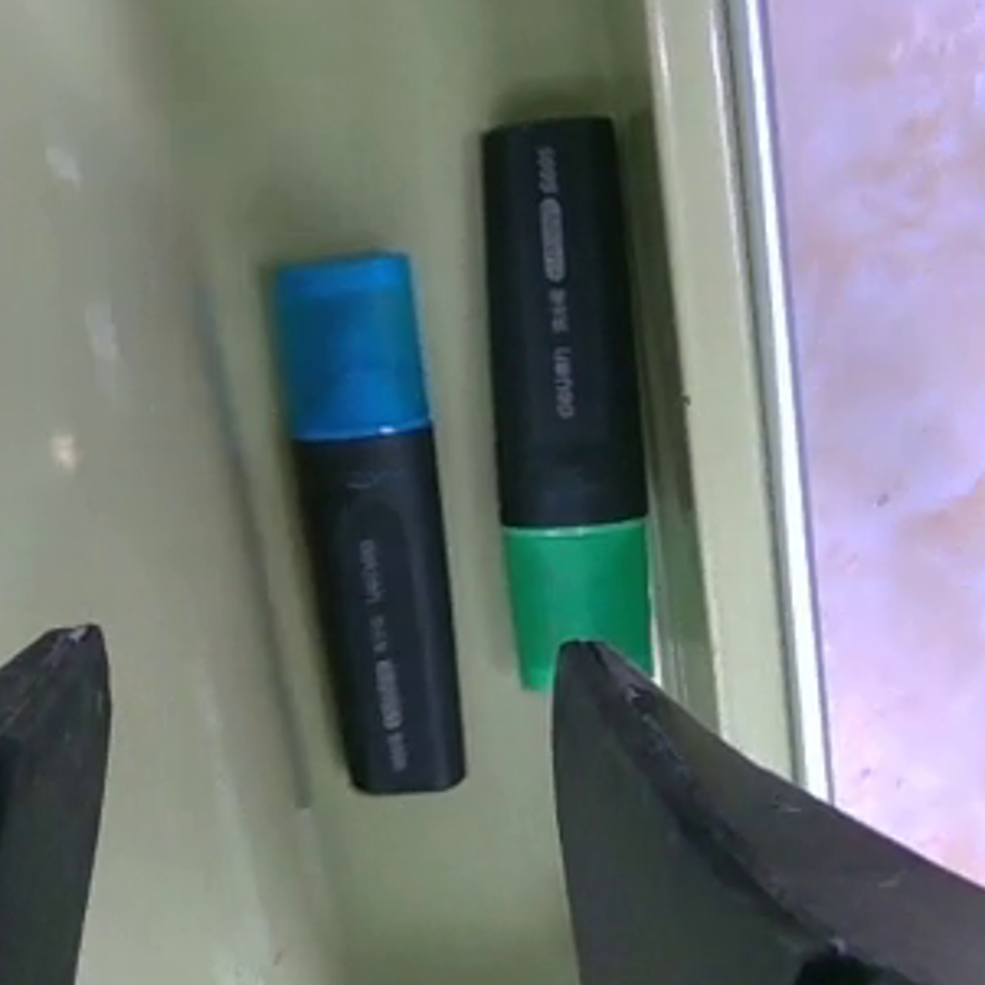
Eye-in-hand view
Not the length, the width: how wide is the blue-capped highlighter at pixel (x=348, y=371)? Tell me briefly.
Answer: Around 2.5 cm, I'd say.
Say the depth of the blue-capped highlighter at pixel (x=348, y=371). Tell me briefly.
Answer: That's 26.0 cm.
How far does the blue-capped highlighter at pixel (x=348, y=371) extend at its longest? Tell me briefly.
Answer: I'd guess 10.4 cm.
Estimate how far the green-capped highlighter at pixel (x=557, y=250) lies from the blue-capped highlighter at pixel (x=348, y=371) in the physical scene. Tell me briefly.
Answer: ~4.3 cm
